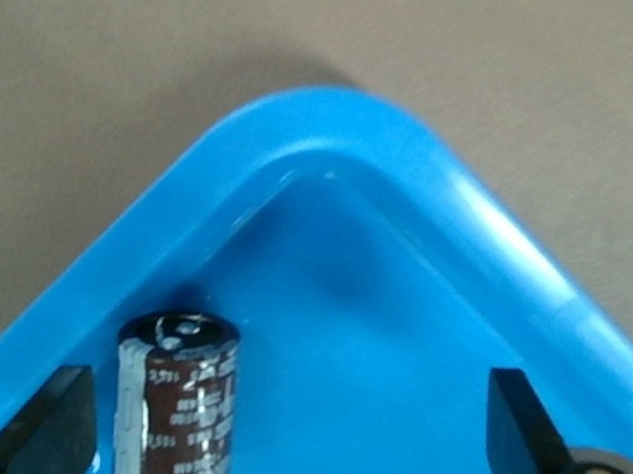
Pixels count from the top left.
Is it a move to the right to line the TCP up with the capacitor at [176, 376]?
No.
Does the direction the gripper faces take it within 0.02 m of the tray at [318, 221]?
No.
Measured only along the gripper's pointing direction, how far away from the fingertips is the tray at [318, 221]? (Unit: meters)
0.016 m.
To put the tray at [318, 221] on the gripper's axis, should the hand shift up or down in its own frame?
Up.
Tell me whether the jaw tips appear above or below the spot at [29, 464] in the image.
Above.
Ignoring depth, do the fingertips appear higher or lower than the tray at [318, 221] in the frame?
Lower.
